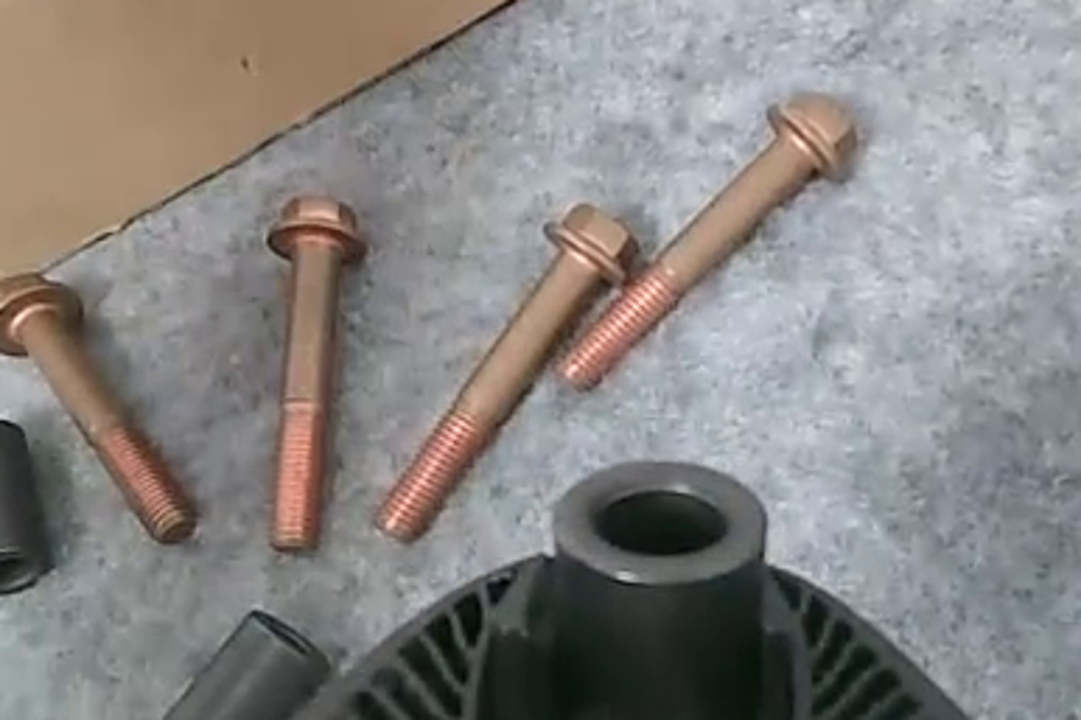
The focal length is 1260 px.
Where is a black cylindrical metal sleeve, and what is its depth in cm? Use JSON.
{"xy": [653, 584], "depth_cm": 10.1}
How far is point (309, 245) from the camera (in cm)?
26.8
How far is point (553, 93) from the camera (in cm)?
28.4
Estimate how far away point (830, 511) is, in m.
0.231
